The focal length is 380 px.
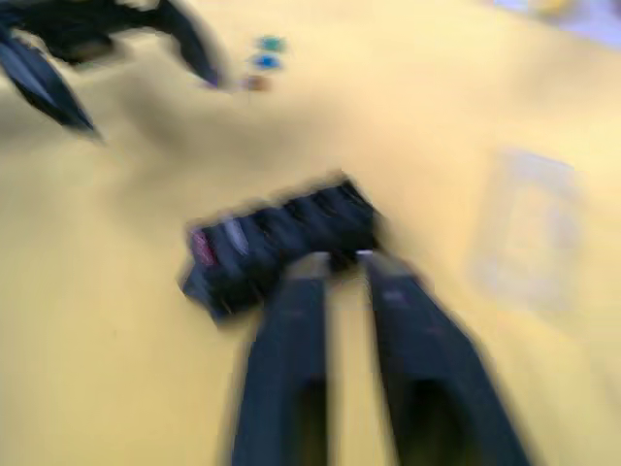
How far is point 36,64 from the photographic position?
0.601ft

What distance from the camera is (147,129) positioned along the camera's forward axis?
0.271 metres

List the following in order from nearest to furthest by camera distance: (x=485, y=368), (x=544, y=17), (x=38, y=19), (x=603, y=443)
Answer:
(x=485, y=368), (x=603, y=443), (x=38, y=19), (x=544, y=17)

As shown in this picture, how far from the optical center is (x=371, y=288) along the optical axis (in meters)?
0.082

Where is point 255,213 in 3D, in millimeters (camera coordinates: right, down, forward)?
(-28, -8, 193)

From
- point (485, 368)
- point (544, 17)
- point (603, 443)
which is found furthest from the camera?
point (544, 17)

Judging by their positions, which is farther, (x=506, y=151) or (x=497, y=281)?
(x=506, y=151)

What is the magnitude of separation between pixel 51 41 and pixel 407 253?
0.759 ft

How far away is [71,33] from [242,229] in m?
0.158

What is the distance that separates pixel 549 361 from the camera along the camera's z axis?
16.2cm

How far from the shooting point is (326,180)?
23.5cm

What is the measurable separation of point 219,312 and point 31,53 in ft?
0.518

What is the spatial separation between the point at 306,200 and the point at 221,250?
50 millimetres

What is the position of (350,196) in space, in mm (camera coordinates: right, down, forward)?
(21, -17, 200)

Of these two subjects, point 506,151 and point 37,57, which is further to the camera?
point 506,151

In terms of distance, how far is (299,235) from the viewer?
0.597 feet

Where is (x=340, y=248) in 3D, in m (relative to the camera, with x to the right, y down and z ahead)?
(0.014, 0.009, 0.189)

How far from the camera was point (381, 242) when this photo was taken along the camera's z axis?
8.16 inches

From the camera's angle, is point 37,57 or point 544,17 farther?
point 544,17

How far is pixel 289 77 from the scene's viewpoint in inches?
12.15

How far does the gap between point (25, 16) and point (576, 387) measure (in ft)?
1.059

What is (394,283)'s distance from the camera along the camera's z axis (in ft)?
0.260

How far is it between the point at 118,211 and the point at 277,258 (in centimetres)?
11.3
